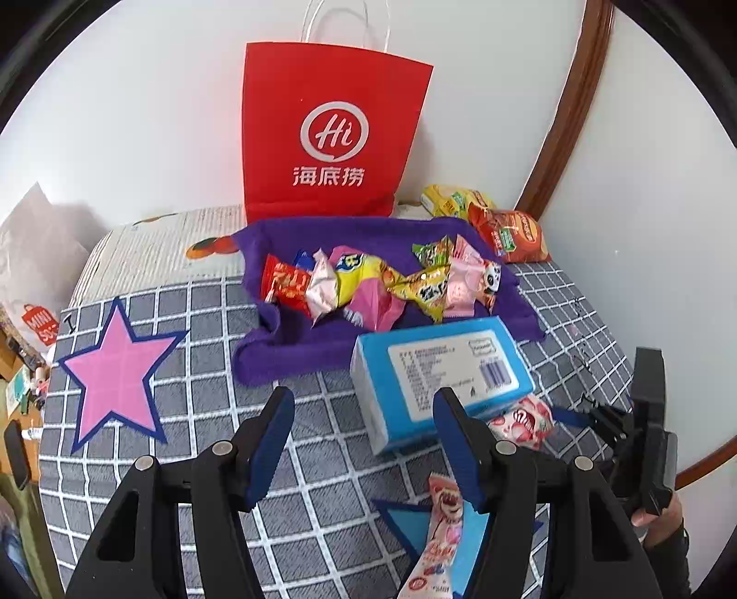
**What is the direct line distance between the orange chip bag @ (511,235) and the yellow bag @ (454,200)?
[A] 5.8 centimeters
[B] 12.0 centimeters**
[B] 12.0 centimeters

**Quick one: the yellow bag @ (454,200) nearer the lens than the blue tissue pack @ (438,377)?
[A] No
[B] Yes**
[A] No

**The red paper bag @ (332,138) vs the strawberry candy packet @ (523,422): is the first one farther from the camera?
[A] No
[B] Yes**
[B] Yes

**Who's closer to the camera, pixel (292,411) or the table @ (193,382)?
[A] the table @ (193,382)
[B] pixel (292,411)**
[B] pixel (292,411)

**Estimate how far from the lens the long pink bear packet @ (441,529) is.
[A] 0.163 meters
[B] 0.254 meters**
[A] 0.163 meters

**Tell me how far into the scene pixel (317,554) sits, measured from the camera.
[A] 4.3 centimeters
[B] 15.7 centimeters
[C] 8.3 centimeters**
[B] 15.7 centimeters

